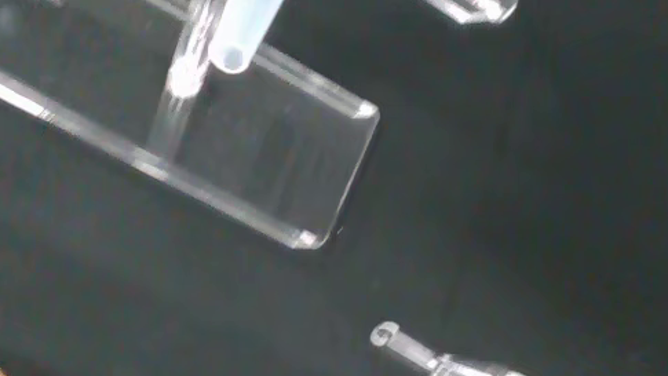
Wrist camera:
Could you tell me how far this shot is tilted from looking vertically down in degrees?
33
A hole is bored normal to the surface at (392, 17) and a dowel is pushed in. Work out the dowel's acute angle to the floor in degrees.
90
